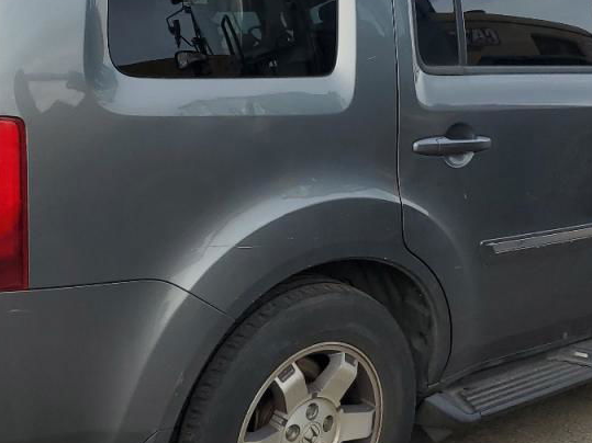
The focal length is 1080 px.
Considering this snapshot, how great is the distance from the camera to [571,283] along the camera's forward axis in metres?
3.46

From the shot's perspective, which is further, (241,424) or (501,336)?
(501,336)

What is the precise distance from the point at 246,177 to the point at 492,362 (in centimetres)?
127

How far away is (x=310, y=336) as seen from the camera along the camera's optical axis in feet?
8.86

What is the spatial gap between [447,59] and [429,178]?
0.34 m

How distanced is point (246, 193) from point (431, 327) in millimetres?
851

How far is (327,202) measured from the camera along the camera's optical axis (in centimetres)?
264

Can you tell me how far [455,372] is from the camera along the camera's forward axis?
325 centimetres

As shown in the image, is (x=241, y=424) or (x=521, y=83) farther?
(x=521, y=83)

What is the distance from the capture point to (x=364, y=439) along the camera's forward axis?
9.78 ft

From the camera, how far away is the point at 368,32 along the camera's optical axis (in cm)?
275

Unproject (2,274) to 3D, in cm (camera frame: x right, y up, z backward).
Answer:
(-61, -11, -223)

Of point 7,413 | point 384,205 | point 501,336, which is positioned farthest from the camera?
point 501,336

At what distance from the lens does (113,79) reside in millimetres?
2301

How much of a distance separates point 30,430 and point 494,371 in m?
1.61

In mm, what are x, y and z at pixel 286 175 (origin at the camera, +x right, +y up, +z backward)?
(-24, 110, -2583)

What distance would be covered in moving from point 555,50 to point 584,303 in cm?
85

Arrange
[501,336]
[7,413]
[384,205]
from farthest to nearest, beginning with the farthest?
[501,336] → [384,205] → [7,413]

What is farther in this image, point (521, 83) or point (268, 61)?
point (521, 83)

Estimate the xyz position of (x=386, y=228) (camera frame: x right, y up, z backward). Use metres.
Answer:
(0.23, -0.02, -2.80)

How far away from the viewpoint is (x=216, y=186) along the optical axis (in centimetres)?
246

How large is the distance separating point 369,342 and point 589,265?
100 cm

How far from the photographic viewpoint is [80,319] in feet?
7.63
